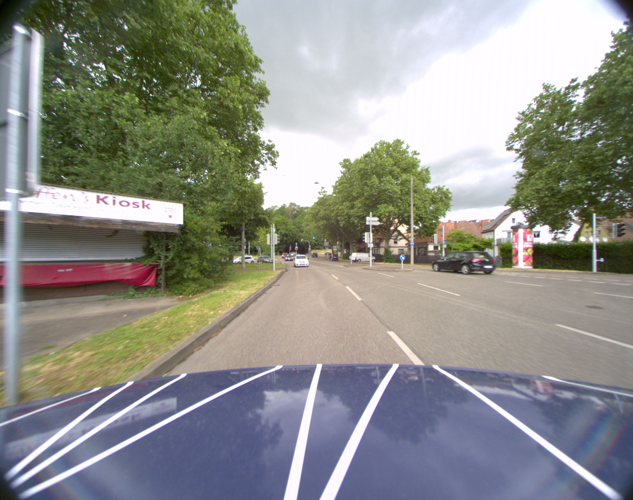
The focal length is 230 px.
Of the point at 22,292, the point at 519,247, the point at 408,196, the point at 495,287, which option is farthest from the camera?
the point at 408,196

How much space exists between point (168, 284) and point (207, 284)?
1.25 m

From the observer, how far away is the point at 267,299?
27.3 ft

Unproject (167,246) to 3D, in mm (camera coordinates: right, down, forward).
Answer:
(-4512, -98, 6951)

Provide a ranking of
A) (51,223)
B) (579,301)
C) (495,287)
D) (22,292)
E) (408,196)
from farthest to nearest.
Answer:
(408,196) > (495,287) > (579,301) > (51,223) > (22,292)

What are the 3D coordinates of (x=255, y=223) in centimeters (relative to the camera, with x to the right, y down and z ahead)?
(-803, -360, 3033)

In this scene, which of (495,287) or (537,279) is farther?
(537,279)

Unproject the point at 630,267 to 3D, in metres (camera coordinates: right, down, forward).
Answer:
(32.57, 1.79, 22.87)

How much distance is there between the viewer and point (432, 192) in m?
33.2

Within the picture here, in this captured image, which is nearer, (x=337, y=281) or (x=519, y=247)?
(x=337, y=281)

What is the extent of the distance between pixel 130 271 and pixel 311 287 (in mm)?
6682

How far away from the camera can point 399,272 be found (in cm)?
1600

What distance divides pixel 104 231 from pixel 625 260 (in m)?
41.4

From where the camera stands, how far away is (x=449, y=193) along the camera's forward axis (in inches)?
1286

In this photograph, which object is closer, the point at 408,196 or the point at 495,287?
the point at 495,287

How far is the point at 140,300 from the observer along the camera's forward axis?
23.1 feet

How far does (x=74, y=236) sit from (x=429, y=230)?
3820 cm

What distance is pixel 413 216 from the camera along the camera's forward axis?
2752cm

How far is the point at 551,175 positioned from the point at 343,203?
25.6m

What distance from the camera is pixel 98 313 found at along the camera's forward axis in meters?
5.95

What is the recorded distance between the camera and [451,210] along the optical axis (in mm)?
34177

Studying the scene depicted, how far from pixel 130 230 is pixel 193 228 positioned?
7.36ft

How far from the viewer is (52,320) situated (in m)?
5.41
